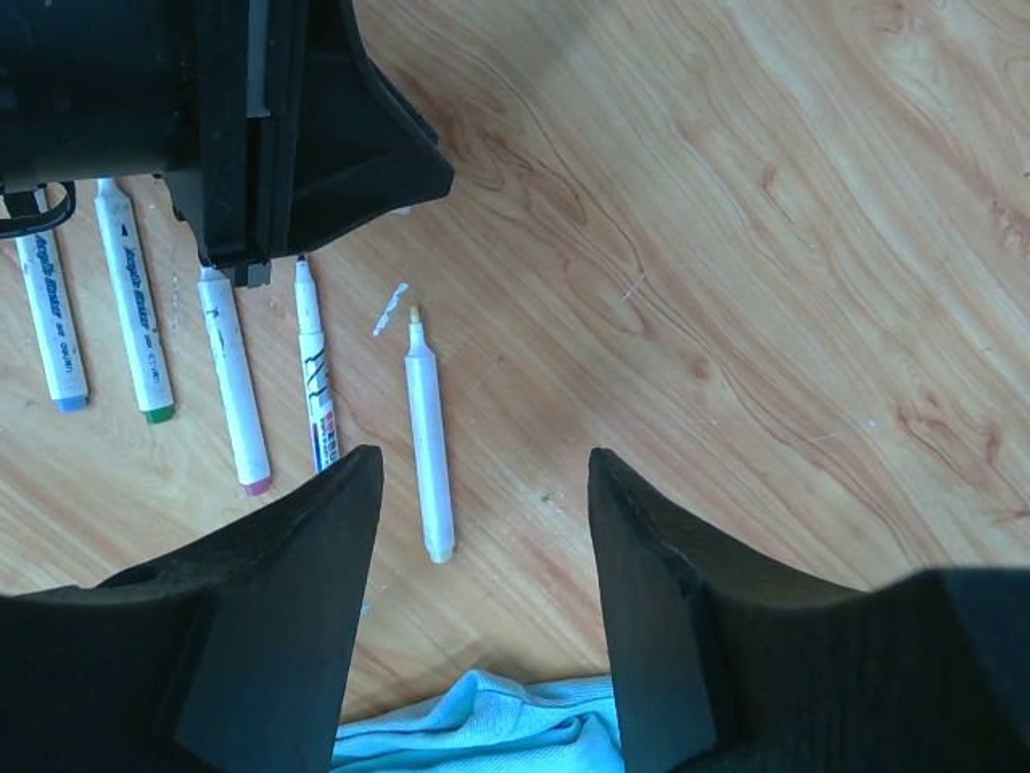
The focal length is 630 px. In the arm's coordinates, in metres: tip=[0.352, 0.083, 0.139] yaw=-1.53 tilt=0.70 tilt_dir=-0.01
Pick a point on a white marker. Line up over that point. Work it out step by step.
White marker: pixel (420, 363)
Where the gripper would land: (482, 379)
Gap right in the image ~ -0.026 m
Gap up in the image ~ 0.008 m
Image right, in the arm's axes = (cos(yaw), sin(yaw)) = (cos(-1.53), sin(-1.53)) = (0.041, -0.999)
Image up, in the arm's axes = (-sin(yaw), cos(yaw)) = (0.999, 0.041)
Move = gap right * image right + gap up * image up = -0.026 * (0.041, -0.999) + 0.008 * (0.999, 0.041) = (0.007, 0.026) m
Goal = tip + move = (0.352, 0.083) + (0.007, 0.026) = (0.359, 0.109) m
Length of the move = sqrt(0.007**2 + 0.026**2) = 0.027 m
Already lined up (within 0.02 m)? 0.027 >= 0.02, so no
